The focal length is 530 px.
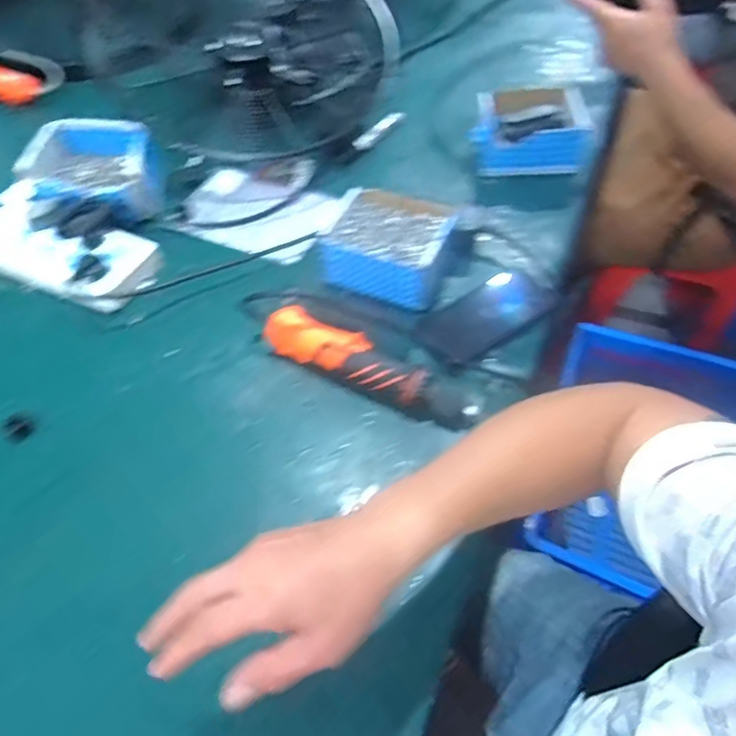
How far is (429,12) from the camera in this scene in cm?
118.6

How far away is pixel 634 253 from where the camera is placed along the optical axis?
3.591 ft

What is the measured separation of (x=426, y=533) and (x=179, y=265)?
532mm

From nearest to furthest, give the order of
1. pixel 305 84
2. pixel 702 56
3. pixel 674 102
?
pixel 674 102 < pixel 305 84 < pixel 702 56

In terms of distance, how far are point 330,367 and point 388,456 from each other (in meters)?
0.112

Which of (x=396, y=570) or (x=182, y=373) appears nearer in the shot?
(x=396, y=570)

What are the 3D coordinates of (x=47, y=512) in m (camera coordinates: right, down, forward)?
(-0.320, 0.144, 0.531)

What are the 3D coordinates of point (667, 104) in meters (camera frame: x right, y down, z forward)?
(0.442, -0.389, 0.785)

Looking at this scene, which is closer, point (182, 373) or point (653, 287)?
point (182, 373)

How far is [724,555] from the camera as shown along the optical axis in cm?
27.0

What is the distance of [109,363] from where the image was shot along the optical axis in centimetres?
61.8

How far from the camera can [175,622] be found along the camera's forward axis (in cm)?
30.3

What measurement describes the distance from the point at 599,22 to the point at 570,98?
0.099m

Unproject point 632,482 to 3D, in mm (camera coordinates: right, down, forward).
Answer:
(161, 70, 324)

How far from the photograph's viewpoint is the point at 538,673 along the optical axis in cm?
54.7

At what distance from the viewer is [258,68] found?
0.853m

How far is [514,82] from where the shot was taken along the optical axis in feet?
3.325

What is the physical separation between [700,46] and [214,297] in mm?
1692

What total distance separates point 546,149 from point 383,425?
1.607 feet

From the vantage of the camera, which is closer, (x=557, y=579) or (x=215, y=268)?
(x=557, y=579)

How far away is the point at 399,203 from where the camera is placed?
2.241 ft

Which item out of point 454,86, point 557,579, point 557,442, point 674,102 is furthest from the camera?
point 454,86

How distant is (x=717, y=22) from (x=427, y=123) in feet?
3.629
